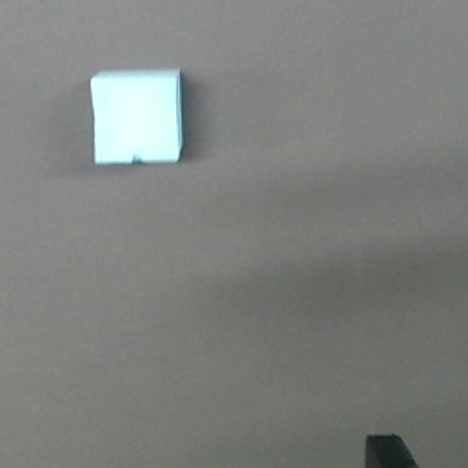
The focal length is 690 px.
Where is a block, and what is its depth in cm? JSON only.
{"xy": [136, 102], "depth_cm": 48.2}
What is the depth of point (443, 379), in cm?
60.3
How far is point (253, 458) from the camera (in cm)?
62.3
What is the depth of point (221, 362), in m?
0.60
